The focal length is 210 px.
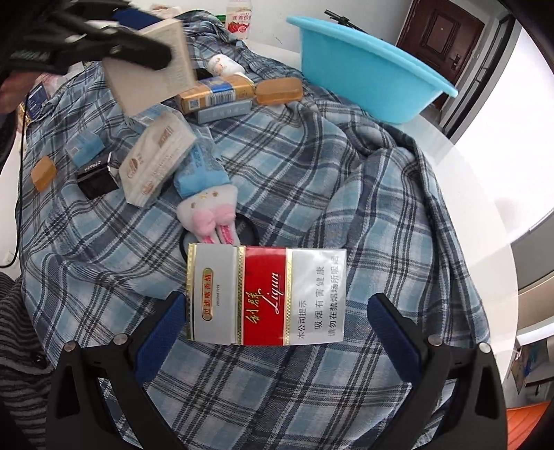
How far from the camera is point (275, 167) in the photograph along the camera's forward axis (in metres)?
0.19

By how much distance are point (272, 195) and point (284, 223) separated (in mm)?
30

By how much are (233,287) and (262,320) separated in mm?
23

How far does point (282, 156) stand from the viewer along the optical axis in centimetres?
20.1

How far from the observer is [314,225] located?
144 mm

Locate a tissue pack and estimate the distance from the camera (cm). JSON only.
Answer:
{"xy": [156, 163], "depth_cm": 13.4}

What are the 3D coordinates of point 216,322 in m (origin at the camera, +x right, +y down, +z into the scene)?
(-0.031, 0.050, 0.099)

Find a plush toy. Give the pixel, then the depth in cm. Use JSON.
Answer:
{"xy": [208, 208], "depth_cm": 13.4}

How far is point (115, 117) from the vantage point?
7.79 inches

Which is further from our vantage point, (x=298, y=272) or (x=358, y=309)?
(x=358, y=309)

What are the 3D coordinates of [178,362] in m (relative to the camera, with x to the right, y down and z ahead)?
(-0.063, 0.087, 0.105)

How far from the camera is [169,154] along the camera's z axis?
134 mm

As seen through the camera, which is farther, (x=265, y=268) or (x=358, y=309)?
(x=358, y=309)

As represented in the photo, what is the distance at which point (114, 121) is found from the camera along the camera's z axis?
0.20m

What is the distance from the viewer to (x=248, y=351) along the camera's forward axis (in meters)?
0.12

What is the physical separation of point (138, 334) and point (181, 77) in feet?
0.48

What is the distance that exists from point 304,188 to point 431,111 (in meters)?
3.76

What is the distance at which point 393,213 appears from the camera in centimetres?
15.6

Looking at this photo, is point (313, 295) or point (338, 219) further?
point (338, 219)
